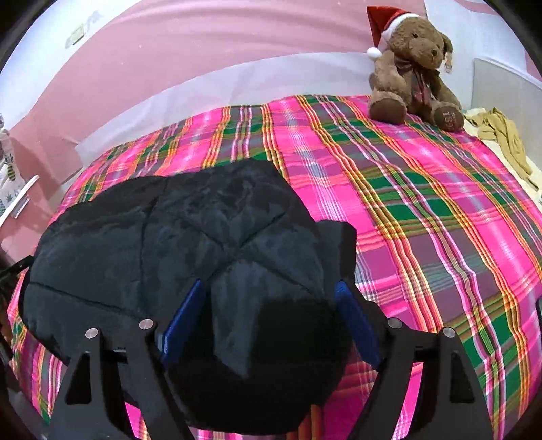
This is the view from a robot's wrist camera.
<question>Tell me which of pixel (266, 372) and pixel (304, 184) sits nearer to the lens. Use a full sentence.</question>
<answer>Out of pixel (266, 372) and pixel (304, 184), closest to the camera is pixel (266, 372).</answer>
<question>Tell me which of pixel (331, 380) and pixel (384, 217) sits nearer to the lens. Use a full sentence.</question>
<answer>Out of pixel (331, 380) and pixel (384, 217), closest to the camera is pixel (331, 380).</answer>
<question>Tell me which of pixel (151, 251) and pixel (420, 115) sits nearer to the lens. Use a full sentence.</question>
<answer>Out of pixel (151, 251) and pixel (420, 115), closest to the camera is pixel (151, 251).</answer>
